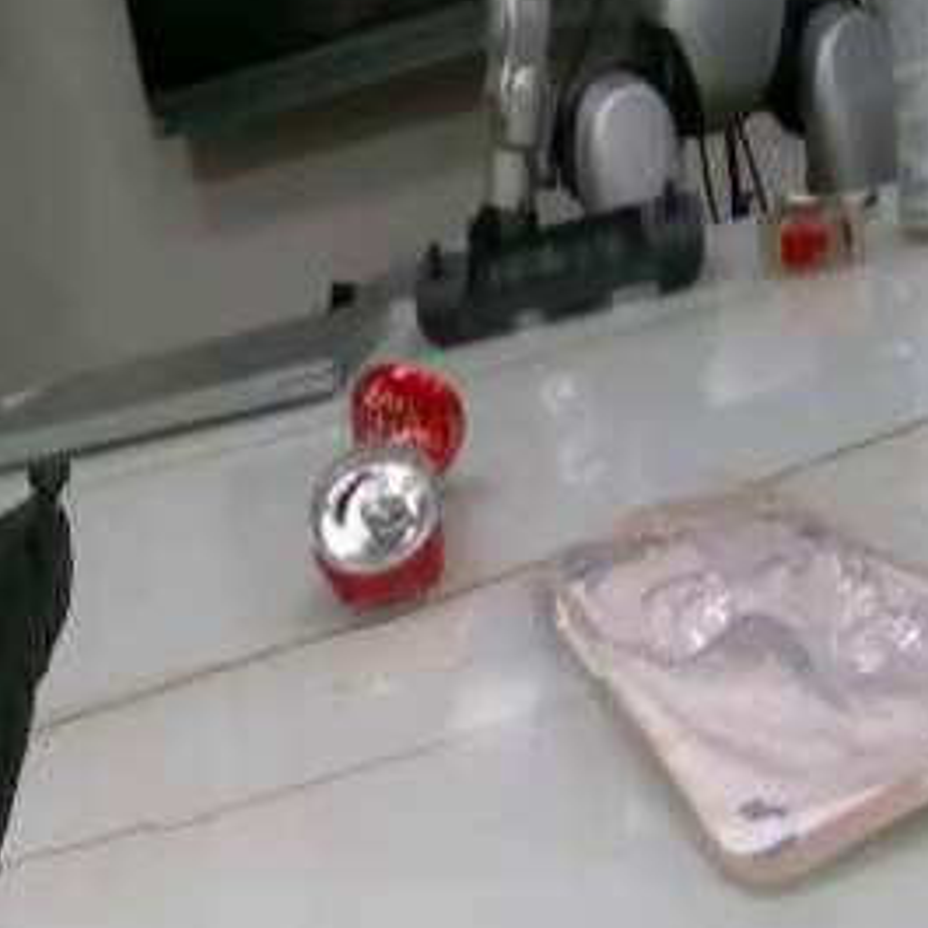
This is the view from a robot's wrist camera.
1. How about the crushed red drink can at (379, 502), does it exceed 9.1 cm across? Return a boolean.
false
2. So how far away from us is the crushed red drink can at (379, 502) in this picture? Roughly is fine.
18 in
